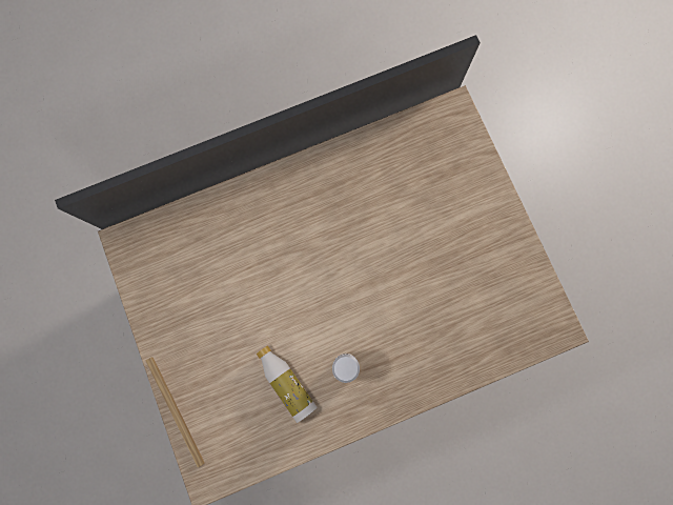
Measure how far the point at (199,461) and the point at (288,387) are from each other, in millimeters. 245
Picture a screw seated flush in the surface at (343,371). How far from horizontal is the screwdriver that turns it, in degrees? 90
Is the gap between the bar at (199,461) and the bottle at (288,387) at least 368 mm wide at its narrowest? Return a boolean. false
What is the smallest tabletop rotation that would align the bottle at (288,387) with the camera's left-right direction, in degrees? 54
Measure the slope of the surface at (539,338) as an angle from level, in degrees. 0
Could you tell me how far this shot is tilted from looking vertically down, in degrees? 9
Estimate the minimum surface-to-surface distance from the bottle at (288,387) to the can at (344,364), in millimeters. 71
